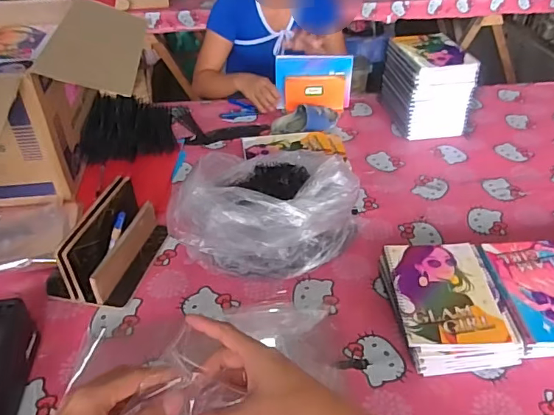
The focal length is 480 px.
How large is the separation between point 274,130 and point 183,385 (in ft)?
2.856

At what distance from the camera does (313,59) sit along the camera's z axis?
1.234m

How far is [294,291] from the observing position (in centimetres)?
82.3

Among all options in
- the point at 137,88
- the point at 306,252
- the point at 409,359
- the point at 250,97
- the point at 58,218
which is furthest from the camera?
the point at 137,88

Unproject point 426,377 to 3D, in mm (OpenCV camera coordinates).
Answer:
(215, 241, 692)

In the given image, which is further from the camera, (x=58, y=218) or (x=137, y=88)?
(x=137, y=88)

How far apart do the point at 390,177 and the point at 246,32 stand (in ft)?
2.256

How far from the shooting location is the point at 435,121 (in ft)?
3.821

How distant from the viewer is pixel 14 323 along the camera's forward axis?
0.677m

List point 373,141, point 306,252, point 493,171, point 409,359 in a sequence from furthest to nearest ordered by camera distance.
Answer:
point 373,141
point 493,171
point 306,252
point 409,359

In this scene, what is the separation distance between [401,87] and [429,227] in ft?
1.389

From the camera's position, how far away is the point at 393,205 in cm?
99.2

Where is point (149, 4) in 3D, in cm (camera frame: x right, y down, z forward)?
(-58.5, -93.6, 215.3)

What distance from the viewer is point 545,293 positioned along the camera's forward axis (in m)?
0.741

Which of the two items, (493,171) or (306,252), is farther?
(493,171)

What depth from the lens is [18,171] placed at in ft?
3.148

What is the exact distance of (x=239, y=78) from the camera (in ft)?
4.357

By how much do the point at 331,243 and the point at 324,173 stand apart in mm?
123

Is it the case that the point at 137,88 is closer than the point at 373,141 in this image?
No

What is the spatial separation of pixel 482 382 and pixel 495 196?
0.462 metres

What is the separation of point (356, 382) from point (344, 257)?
24.6 cm

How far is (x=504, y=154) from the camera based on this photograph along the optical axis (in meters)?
1.143

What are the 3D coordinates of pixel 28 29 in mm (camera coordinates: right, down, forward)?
(-612, -440, 1172)
